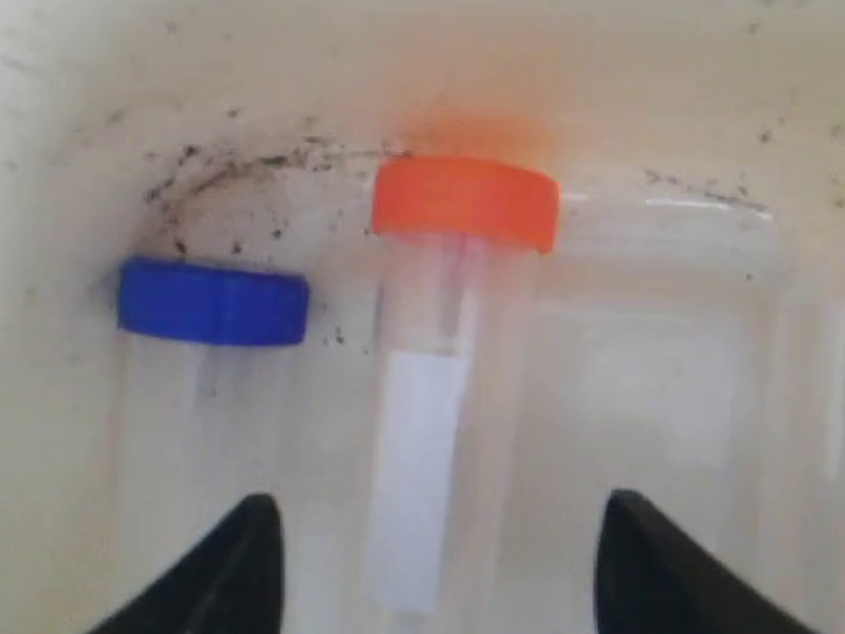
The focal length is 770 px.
Operator: State the gripper-frame displacement from the fingertips to the blue cap at (201, 304). Roughly is fine. Reply in plain English.
Robot: That's 5 cm left, 3 cm up and 4 cm forward.
